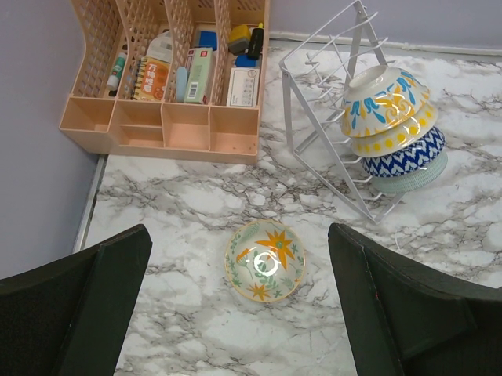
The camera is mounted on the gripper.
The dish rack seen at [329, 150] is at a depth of 45 centimetres.
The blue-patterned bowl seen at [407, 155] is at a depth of 41 centimetres.
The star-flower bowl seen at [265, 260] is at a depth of 50 centimetres.
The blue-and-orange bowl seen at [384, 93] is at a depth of 37 centimetres.
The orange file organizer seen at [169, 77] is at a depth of 53 centimetres.
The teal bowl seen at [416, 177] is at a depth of 42 centimetres.
